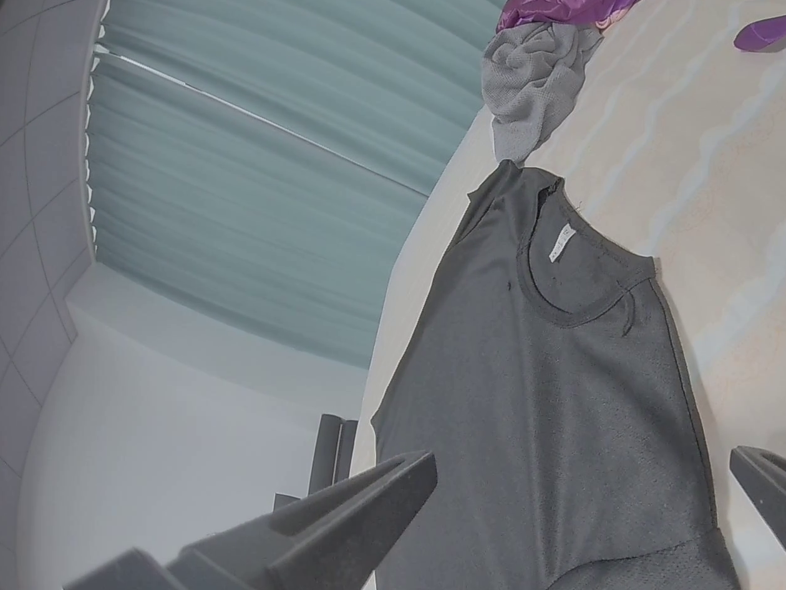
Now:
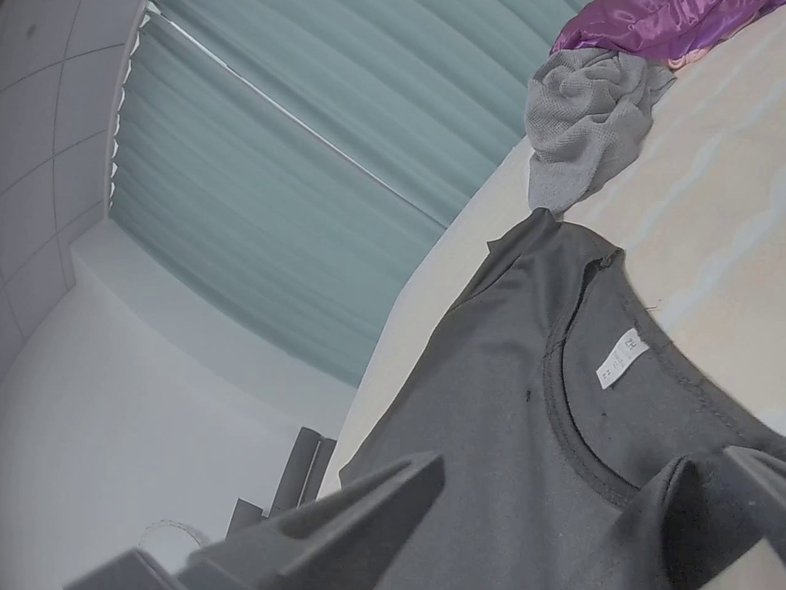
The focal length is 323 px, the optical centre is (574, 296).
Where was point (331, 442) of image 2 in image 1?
[352, 422]
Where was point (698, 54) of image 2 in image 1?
[620, 14]
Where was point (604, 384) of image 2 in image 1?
[552, 260]
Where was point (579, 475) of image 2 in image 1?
[541, 314]
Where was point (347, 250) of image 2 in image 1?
[335, 237]
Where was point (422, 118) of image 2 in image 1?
[387, 97]
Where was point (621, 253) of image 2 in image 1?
[562, 180]
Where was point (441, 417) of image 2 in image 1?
[452, 330]
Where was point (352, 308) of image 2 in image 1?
[349, 292]
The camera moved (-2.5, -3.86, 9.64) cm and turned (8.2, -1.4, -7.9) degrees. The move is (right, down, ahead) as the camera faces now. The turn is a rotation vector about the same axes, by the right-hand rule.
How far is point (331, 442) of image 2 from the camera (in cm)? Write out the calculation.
Same point in image 1: (352, 422)
Lens distortion: too large to triangulate
Depth by eye ≈ 182.2 cm
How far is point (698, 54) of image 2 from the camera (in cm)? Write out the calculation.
Same point in image 1: (620, 14)
Lens distortion: too large to triangulate
Depth by eye ≈ 31.7 cm
